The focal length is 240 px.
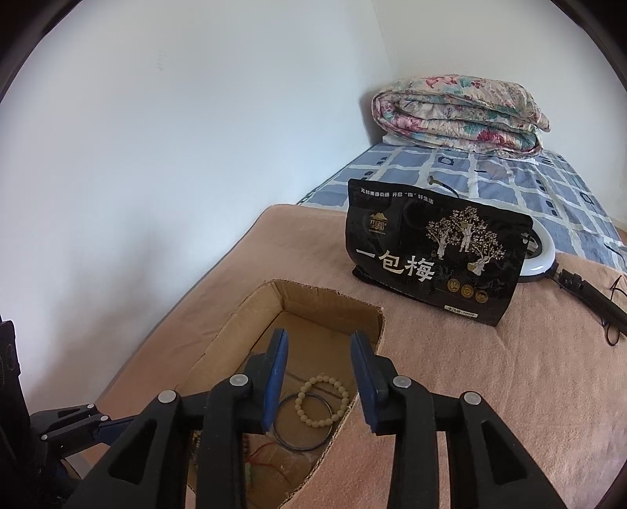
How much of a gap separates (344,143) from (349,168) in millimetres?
110

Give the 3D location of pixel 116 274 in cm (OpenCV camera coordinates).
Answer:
(-35.2, 0.4, 32.2)

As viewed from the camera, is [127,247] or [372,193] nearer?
[372,193]

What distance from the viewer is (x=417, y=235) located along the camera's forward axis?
0.880 ft

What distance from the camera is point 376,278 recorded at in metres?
0.334

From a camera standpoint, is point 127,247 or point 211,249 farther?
point 211,249

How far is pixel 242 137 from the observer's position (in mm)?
464

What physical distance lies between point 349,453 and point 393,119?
102.9cm

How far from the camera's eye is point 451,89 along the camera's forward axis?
57.3 cm

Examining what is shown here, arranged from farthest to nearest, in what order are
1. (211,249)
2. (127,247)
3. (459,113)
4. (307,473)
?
(459,113) > (211,249) > (127,247) > (307,473)

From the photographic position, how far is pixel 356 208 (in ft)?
1.016

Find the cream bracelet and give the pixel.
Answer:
[323, 403]

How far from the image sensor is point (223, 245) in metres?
0.506

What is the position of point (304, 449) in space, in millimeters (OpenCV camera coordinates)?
(-11, 183, 199)

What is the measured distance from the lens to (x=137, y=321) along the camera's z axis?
0.368 m

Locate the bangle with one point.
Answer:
[301, 425]

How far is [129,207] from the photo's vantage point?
1.036 ft

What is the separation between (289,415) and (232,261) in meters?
0.336

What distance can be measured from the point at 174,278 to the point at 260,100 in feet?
1.491
